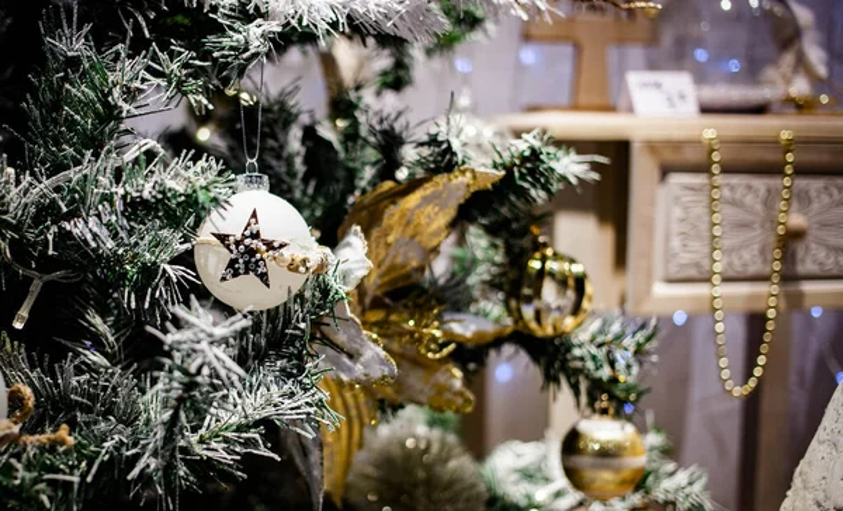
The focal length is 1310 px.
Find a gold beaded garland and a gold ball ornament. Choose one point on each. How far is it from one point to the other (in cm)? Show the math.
Gold beaded garland: at (773, 267), depth: about 132.7 cm
Gold ball ornament: at (551, 294), depth: about 118.5 cm
Difference across the image: about 24.0 cm
Depth difference = 132.7 - 118.5 = 14.2 cm
Straight-line distance = sqrt(difference across the image^2 + depth difference^2) = sqrt(24.0^2 + 14.2^2) = 27.9 cm
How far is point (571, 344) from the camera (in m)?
1.235
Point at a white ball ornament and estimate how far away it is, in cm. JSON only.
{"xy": [252, 247], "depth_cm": 91.6}
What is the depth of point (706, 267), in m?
1.327
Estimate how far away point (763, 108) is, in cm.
136.7
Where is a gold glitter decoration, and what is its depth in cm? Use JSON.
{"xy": [403, 320], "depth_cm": 112.0}
